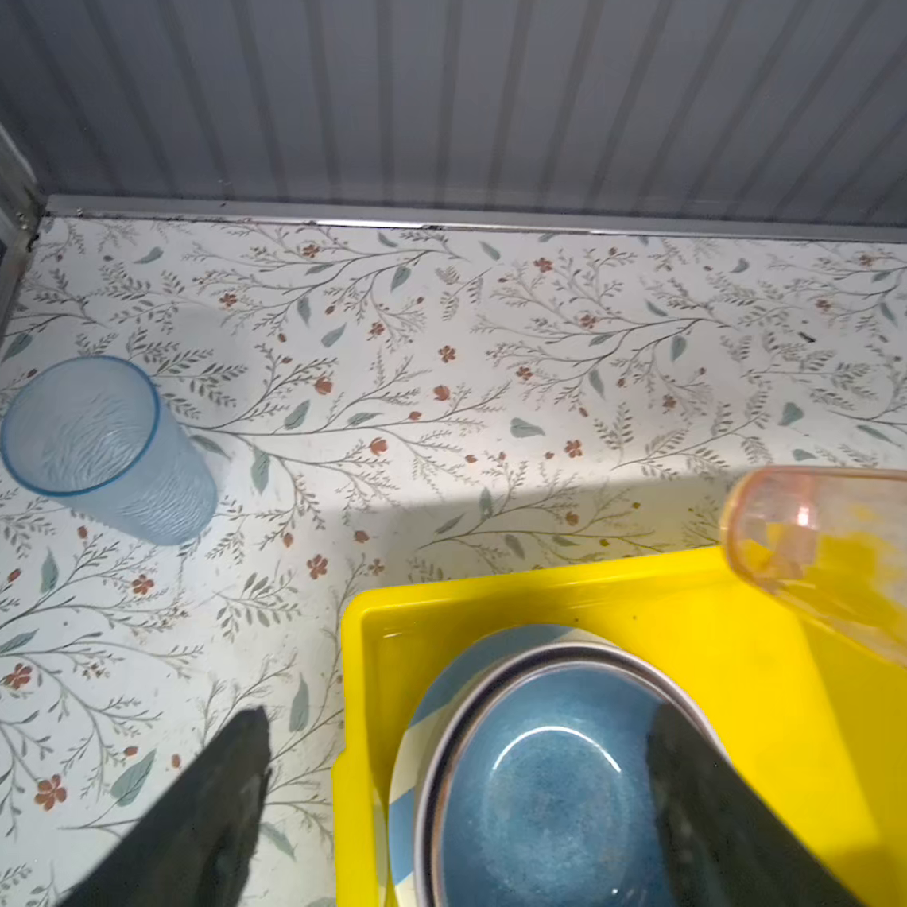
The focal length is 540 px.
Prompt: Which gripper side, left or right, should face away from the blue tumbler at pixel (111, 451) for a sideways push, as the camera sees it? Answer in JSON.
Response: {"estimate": "right"}

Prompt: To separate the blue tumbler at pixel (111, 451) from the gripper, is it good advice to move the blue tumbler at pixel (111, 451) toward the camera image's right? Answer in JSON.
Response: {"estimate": "no"}

